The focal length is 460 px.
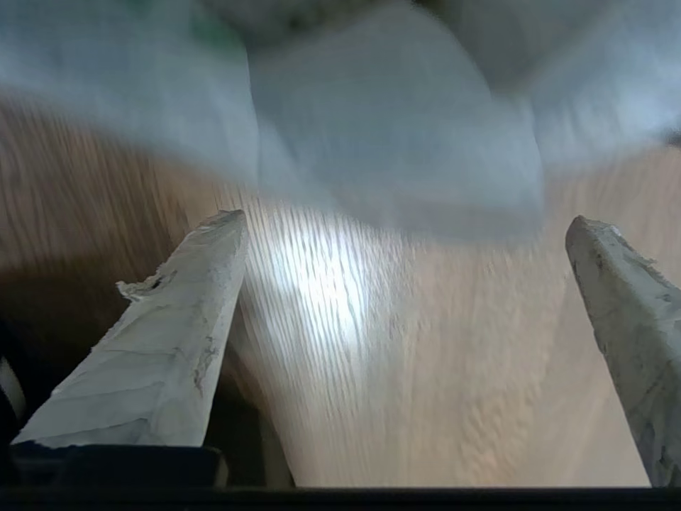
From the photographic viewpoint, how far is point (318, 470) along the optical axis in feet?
2.037

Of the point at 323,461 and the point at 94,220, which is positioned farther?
the point at 323,461

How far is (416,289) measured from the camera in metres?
0.506

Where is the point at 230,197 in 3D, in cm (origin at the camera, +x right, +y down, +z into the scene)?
(-9.5, -5.1, 40.9)

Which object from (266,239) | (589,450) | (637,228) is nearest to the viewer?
(266,239)

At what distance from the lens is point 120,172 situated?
0.381m

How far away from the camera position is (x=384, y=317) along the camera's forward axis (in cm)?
51.8

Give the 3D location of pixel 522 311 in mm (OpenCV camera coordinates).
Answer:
(229, 70, 560)

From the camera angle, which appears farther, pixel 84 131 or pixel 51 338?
pixel 51 338

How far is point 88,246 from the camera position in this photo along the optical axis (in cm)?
40.6

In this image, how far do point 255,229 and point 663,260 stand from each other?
521 millimetres

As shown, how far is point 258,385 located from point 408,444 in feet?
0.830

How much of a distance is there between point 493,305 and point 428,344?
0.091 metres

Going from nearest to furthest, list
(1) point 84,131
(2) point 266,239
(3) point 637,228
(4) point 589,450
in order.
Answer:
(1) point 84,131 → (2) point 266,239 → (3) point 637,228 → (4) point 589,450

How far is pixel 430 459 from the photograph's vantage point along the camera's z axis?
670 millimetres

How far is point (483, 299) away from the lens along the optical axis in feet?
1.755

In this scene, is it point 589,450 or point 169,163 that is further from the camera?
point 589,450

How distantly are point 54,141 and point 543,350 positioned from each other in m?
0.589

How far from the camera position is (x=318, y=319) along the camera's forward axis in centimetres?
49.9

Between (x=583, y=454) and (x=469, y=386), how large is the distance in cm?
33.1

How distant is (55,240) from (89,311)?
0.075m

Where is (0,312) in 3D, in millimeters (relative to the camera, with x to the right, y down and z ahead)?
(-295, 50, 419)

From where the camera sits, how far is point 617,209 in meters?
0.512
